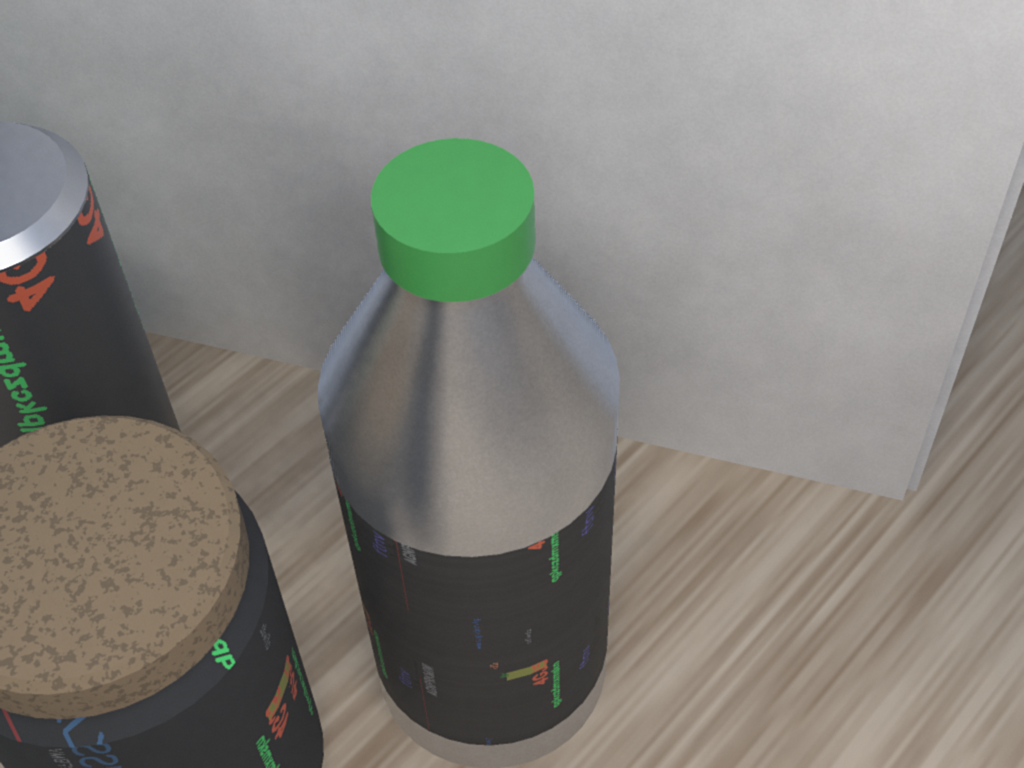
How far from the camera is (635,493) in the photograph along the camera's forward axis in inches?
17.21

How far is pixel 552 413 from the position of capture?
0.923ft

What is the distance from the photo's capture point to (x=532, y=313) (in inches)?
10.79

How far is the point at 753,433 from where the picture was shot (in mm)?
429

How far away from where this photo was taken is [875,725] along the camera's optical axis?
388mm

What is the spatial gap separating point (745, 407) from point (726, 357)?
0.022 m

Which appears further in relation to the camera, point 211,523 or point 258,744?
point 258,744

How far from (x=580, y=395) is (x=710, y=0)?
3.80 inches

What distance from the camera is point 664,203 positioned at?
36.6cm

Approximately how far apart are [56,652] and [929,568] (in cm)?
25.4

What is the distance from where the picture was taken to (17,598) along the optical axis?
0.285 metres

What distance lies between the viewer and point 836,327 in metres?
0.383

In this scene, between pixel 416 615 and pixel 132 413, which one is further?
pixel 132 413

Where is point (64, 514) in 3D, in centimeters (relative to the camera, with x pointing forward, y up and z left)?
(29.7, -2.7, 9.4)

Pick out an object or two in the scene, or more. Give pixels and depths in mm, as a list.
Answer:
- bottle (475, 463): 279 mm

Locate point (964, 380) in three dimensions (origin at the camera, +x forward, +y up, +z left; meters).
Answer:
(0.461, 0.001, -0.147)

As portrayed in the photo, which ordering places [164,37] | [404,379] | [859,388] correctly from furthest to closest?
[859,388] → [164,37] → [404,379]

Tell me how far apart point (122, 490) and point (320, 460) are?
0.489ft
